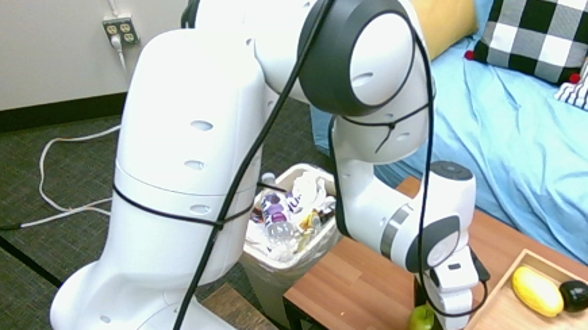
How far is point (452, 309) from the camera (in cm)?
83.2
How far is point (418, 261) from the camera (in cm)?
73.8
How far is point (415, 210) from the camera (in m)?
0.752
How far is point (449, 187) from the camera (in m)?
0.765
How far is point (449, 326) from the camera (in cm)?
84.9
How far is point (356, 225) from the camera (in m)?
0.782
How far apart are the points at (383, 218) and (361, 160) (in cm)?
14.3
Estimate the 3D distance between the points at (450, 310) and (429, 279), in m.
0.088
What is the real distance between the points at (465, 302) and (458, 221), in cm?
14.8
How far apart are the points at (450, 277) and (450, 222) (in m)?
0.111
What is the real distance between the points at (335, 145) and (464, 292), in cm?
32.5
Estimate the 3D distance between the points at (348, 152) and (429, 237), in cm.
17.1
